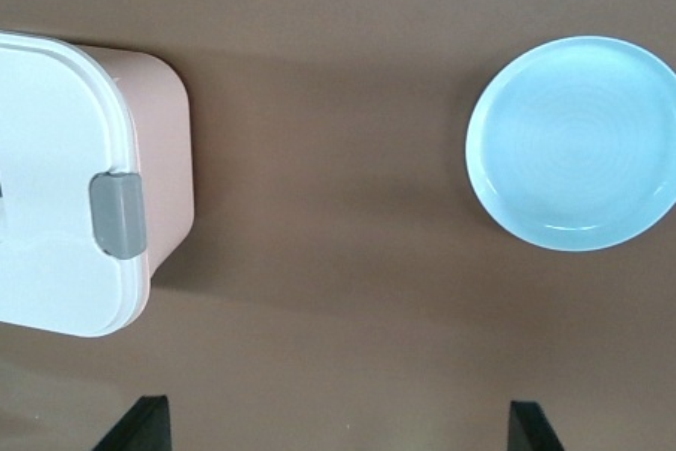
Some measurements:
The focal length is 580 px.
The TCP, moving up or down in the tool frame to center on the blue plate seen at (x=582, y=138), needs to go 0.08 m up.
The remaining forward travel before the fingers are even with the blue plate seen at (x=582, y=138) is 0.33 m.
